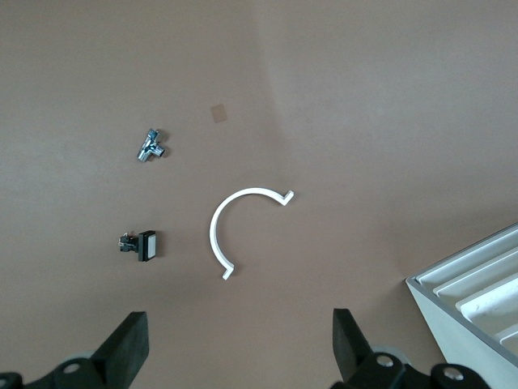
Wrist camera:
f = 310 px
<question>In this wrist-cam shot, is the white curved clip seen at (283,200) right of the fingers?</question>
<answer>Yep.</answer>
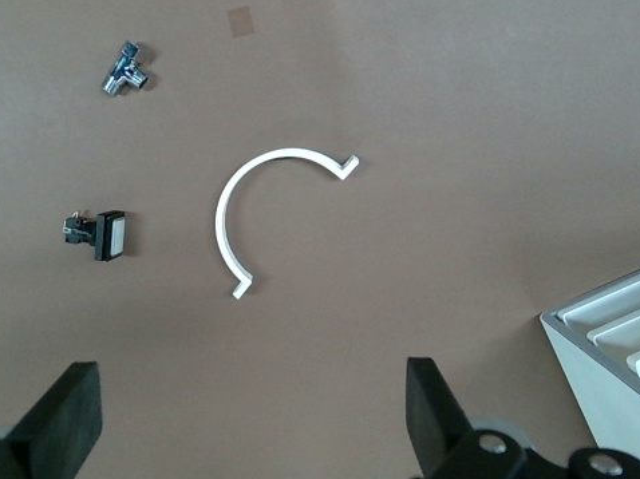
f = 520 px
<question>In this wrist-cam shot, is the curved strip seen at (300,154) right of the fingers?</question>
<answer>Yep.</answer>
